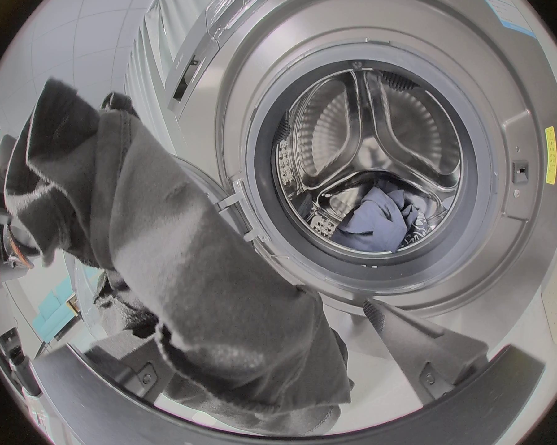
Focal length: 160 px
line length the surface at column 421, row 130 to the drum @ column 372, row 168 ... 16.3 cm.
estimated 3D distance, the surface at column 405, row 169 to the surface at column 362, row 109 ... 19.0 cm.
the surface at column 354, row 139 to the surface at column 380, row 173 dist ... 11.4 cm.
